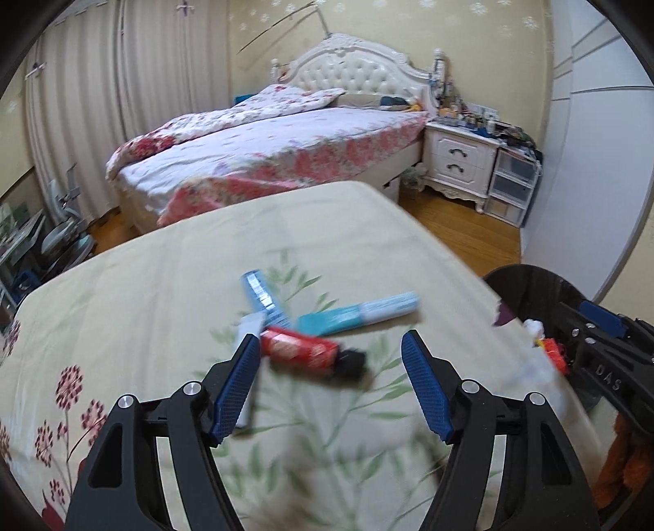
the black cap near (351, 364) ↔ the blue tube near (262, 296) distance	95 millimeters
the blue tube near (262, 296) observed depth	202 millimeters
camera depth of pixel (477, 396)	65 millimeters
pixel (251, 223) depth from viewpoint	305 millimeters
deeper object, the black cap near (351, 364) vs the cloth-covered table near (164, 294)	the cloth-covered table
